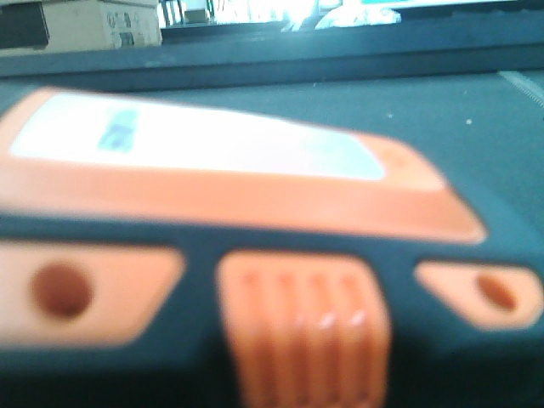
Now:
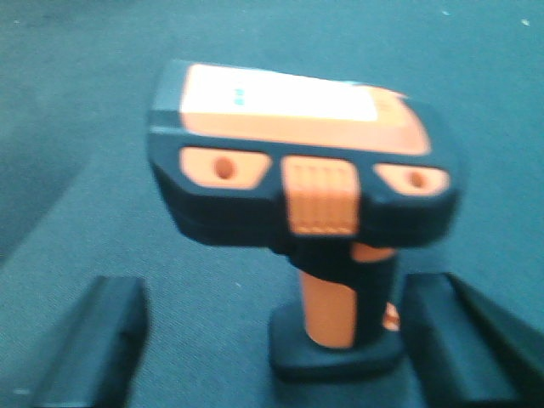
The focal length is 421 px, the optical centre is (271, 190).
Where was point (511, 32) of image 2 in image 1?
[459, 127]
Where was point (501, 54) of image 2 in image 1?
[454, 146]
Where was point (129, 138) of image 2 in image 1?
hidden
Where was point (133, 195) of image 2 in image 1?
hidden
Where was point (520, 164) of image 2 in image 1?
hidden
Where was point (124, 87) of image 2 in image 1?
hidden
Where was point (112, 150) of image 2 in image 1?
hidden
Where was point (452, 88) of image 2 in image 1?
hidden
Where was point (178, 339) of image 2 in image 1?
out of view
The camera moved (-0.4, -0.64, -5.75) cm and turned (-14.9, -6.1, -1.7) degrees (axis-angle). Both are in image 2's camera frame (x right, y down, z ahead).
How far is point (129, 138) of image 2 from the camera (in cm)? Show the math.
Match in image 1: hidden, so can't triangulate
Depth by eye ≈ 45.1 cm
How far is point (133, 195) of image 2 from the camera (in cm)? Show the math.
Match in image 1: hidden, so can't triangulate
Depth by eye ≈ 38.4 cm
